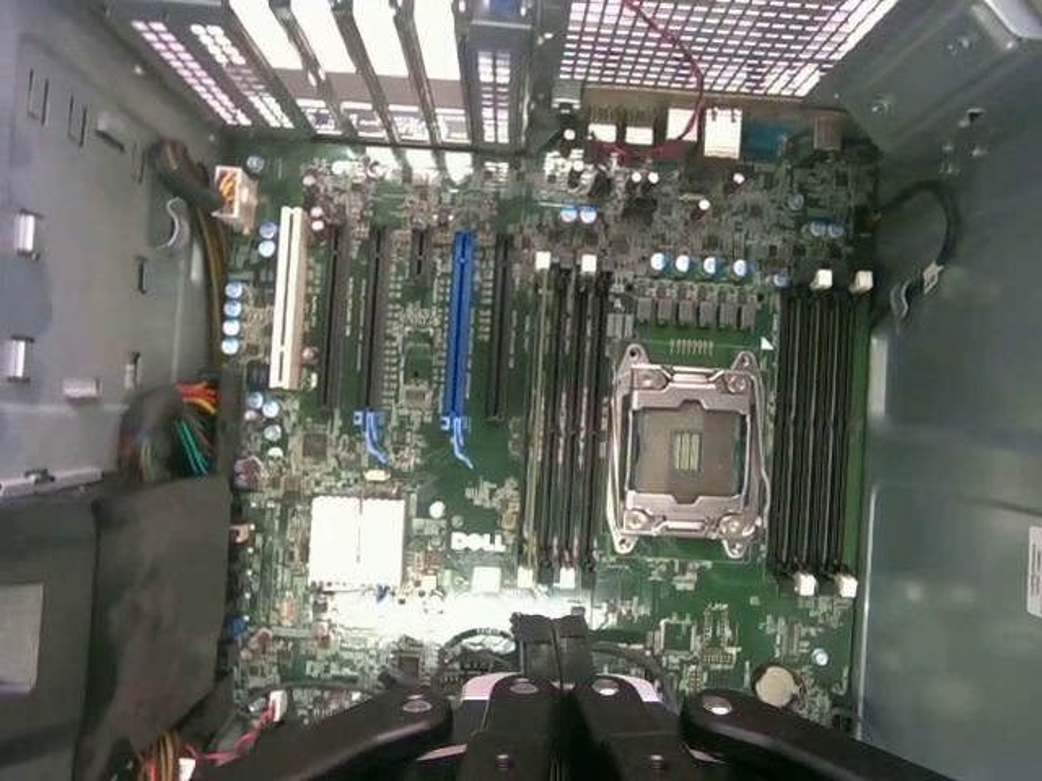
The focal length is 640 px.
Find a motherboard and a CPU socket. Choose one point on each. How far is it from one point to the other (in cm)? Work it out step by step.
Motherboard: at (556, 383), depth: about 31.7 cm
CPU socket: at (686, 456), depth: about 31.7 cm
Difference across the image: about 7.4 cm
Depth difference = 31.7 - 31.7 = 0.0 cm
Distance = sqrt(difference across the image^2 + depth difference^2) = sqrt(7.4^2 + 0.0^2) = 7.4 cm
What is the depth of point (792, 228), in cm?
32.4
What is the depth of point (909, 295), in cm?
29.7
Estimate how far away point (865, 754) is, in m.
0.08
